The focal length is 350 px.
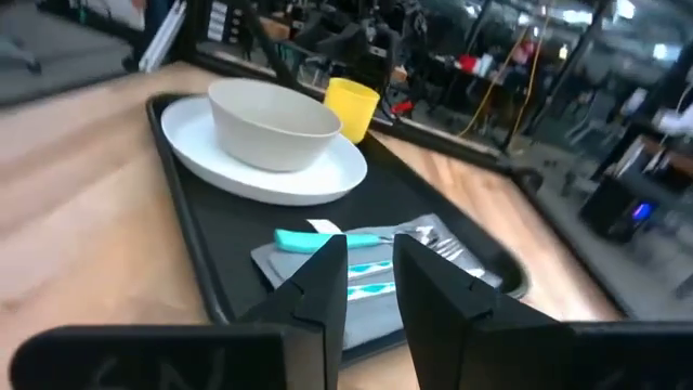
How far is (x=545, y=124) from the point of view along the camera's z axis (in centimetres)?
450.7

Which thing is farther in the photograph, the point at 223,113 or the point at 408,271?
the point at 223,113

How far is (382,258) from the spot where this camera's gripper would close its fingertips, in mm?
260

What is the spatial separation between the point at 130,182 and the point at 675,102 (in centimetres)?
436.1

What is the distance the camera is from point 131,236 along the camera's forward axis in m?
0.301

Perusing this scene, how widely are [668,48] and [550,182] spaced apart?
6.648 ft

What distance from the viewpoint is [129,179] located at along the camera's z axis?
36.0 cm

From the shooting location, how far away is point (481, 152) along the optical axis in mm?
801

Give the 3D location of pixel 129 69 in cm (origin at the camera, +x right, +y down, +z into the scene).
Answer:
(-35.7, -20.4, 57.8)

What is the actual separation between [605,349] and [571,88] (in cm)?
518.7

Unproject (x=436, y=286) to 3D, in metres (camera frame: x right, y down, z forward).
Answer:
(0.019, 0.019, 0.071)

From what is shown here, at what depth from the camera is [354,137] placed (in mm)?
527

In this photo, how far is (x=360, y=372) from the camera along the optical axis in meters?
0.255

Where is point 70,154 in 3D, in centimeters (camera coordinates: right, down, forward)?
(-28.6, -4.0, 36.4)

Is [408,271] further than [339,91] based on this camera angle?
No

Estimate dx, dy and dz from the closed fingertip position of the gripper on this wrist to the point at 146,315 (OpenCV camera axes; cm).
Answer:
(-15.1, 6.9, 13.9)

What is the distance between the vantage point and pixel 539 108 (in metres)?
4.400

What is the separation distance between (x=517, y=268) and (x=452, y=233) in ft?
0.280

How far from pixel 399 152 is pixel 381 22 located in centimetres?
23.2

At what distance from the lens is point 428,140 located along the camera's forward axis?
2.458 ft

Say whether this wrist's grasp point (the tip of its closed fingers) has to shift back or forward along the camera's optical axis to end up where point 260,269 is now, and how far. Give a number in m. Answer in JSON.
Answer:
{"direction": "forward", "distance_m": 0.187}

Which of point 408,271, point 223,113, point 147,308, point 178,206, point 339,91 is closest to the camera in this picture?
point 408,271

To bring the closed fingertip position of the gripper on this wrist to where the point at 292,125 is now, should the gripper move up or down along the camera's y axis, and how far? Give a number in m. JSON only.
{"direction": "up", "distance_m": 0.112}

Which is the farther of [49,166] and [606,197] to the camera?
[606,197]

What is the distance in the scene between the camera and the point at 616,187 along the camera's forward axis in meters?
2.986

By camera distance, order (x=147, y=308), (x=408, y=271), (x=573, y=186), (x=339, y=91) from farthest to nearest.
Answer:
(x=573, y=186), (x=339, y=91), (x=147, y=308), (x=408, y=271)

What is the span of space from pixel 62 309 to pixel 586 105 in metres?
5.291
